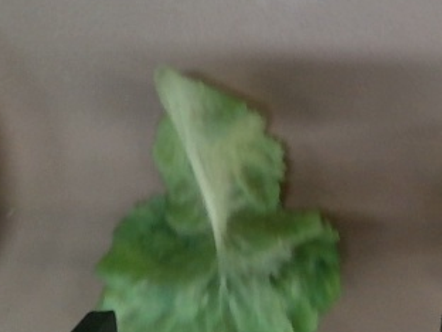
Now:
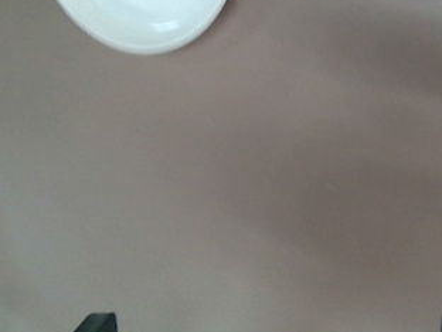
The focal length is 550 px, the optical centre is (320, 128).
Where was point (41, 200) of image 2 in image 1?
out of view
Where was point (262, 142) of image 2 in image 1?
out of view
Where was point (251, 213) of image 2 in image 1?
out of view
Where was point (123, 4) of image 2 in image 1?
out of view
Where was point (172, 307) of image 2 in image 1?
out of view
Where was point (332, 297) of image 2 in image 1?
out of view
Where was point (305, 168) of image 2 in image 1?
out of view
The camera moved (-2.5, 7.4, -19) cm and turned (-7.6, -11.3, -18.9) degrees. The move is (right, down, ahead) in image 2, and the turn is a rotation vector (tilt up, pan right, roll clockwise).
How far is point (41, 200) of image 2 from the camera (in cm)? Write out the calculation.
Match in image 1: out of view, so can't triangulate
Estimated depth ≈ 62.2 cm
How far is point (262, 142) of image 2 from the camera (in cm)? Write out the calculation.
Match in image 1: out of view, so can't triangulate
Estimated depth ≈ 52.2 cm
